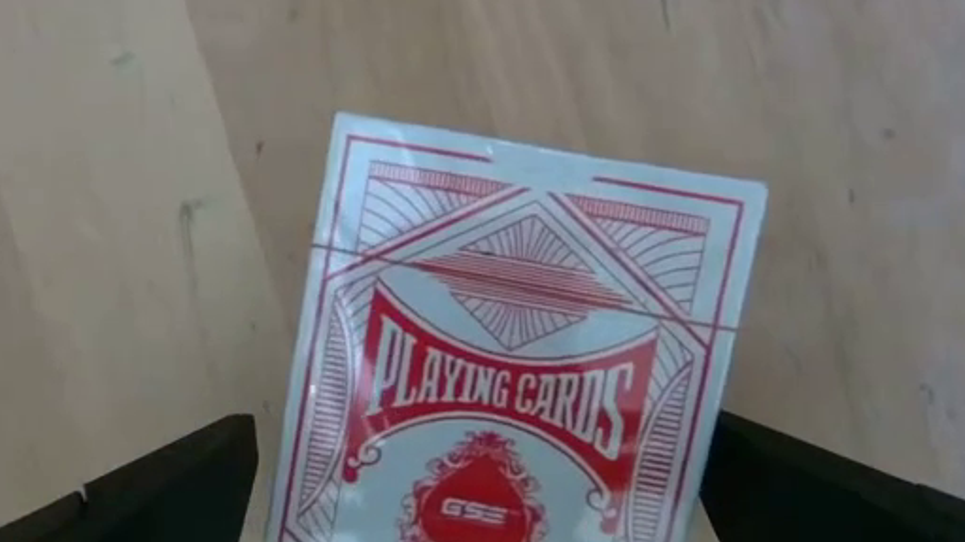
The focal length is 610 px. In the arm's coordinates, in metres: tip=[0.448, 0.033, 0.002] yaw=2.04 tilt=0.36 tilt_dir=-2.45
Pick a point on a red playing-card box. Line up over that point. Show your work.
Red playing-card box: at (529, 271)
Spot straight below the gripper: (467, 430)
Offset right in the picture: about 0.009 m
Offset up in the picture: about 0.027 m
Picture right, in the arm's axes = (cos(yaw), sin(yaw)) = (cos(2.04), sin(2.04)) = (-0.452, 0.892)
Picture up, in the arm's axes = (-sin(yaw), cos(yaw)) = (-0.892, -0.452)
Move = offset right * picture right + offset up * picture up = 0.009 * (-0.452, 0.892) + 0.027 * (-0.892, -0.452) = (-0.028, -0.004) m
Goal = tip + move = (0.448, 0.033) + (-0.028, -0.004) = (0.420, 0.029) m
Length of the move = sqrt((-0.028)^2 + (-0.004)^2) = 0.028 m
Lined up before the move (within 0.02 m)? 0.028 >= 0.02, so no
